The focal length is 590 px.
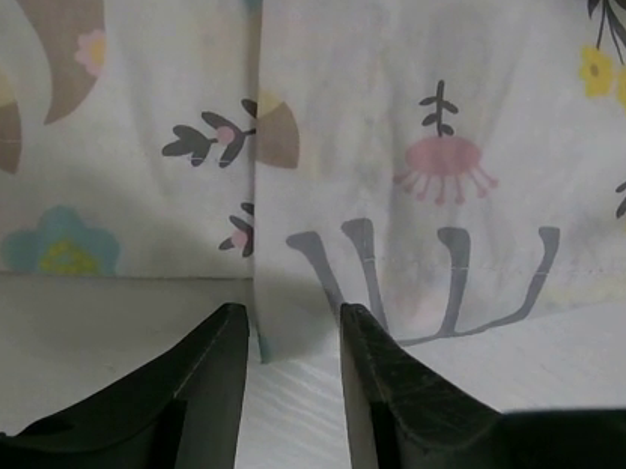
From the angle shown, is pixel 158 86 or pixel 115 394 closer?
pixel 115 394

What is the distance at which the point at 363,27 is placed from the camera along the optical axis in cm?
14.5

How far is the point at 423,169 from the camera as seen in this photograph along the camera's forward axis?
0.504 ft

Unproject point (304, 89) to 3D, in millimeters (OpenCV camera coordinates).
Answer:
(-2, -35, 143)

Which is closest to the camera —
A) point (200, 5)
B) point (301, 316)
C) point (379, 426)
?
point (379, 426)

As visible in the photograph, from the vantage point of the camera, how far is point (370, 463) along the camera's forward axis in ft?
0.26

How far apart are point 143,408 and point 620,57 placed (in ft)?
0.49

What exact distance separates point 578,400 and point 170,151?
15.0 cm

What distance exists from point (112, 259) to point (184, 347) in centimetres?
4.1

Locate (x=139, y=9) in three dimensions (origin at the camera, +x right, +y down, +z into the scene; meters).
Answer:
(-0.038, -0.049, 0.129)

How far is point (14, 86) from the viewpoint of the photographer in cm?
12.5

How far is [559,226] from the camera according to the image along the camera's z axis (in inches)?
6.13

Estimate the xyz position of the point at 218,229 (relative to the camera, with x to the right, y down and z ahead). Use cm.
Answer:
(-2.3, -0.1, 14.5)

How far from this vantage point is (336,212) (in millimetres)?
152

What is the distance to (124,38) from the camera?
0.13m

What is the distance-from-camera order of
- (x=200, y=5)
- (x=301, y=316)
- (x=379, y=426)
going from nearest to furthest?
(x=379, y=426) < (x=200, y=5) < (x=301, y=316)

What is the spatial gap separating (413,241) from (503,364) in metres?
0.05

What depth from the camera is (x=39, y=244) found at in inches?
5.22

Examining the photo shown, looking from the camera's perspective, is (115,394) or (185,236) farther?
(185,236)

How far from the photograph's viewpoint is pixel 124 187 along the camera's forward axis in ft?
0.45

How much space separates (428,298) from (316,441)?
5.1 cm

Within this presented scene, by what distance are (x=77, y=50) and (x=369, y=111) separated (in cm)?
6.9
